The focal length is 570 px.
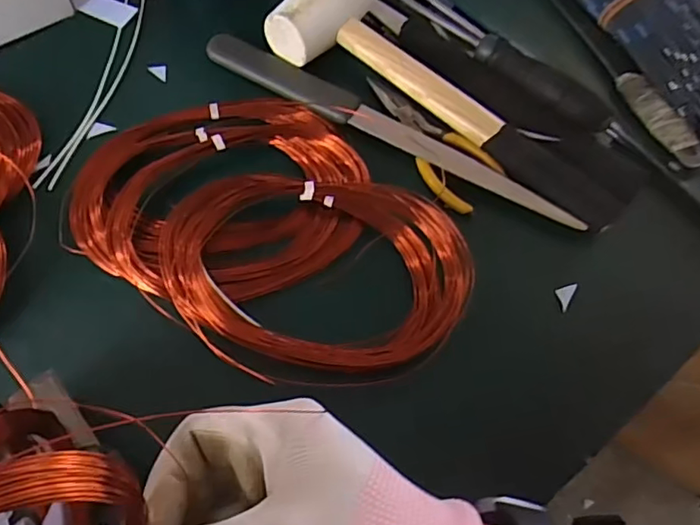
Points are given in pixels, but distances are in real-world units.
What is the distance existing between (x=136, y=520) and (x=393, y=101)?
0.304m

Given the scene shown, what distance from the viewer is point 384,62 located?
1.282 ft

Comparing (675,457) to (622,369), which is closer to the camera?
(622,369)

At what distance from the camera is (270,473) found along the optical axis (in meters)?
0.222

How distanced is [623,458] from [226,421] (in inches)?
41.46

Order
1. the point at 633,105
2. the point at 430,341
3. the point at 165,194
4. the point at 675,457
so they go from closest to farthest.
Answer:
1. the point at 430,341
2. the point at 165,194
3. the point at 633,105
4. the point at 675,457

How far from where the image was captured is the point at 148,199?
1.149 ft

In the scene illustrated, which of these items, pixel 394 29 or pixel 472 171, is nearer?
pixel 472 171

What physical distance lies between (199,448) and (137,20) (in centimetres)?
34.6

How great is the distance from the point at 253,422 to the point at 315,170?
189mm

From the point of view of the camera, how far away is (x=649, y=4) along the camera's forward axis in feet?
1.352

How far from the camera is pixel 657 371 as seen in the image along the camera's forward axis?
346 mm

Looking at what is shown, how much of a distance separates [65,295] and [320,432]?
0.678 ft

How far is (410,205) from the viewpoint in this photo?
1.128ft

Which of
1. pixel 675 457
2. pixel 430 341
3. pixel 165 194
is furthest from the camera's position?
pixel 675 457

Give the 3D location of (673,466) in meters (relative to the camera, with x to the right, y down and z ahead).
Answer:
(0.562, 0.356, 1.050)

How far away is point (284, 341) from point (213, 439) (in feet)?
0.345

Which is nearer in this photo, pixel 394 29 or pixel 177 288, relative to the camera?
pixel 177 288

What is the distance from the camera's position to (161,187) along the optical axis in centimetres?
35.4

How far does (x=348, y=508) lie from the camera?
20.0 centimetres

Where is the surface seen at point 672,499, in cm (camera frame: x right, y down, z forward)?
(56.9, 42.1, 106.7)

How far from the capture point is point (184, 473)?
220 millimetres

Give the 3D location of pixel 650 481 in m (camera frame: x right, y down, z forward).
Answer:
(0.531, 0.389, 1.066)
